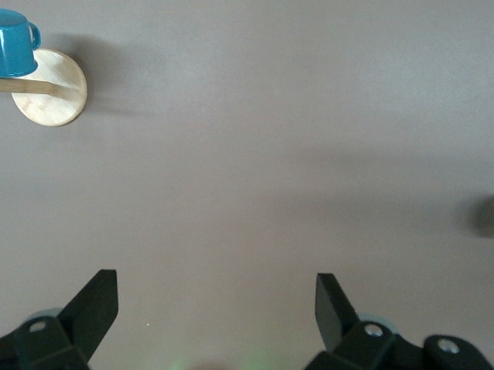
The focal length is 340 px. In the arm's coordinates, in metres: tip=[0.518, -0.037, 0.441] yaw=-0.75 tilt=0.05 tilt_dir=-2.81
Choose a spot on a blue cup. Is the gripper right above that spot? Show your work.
Blue cup: at (5, 40)
Where the gripper would land: (238, 166)
Gap right in the image ≈ -0.291 m
Gap up in the image ≈ 0.189 m
Image right, in the arm's axes = (cos(yaw), sin(yaw)) = (cos(-0.75), sin(-0.75)) = (0.732, -0.682)
Image up, in the arm's axes = (-sin(yaw), cos(yaw)) = (0.682, 0.732)
Move = gap right × image right + gap up × image up = -0.291 × (0.732, -0.682) + 0.189 × (0.682, 0.732) = (-0.084, 0.337) m
New position = tip + move = (0.518, -0.037) + (-0.084, 0.337) = (0.434, 0.300) m
Distance to move = √((-0.084)² + 0.337²) = 0.347 m
Lined up (within 0.02 m)? 0.347 ≥ 0.02, so no
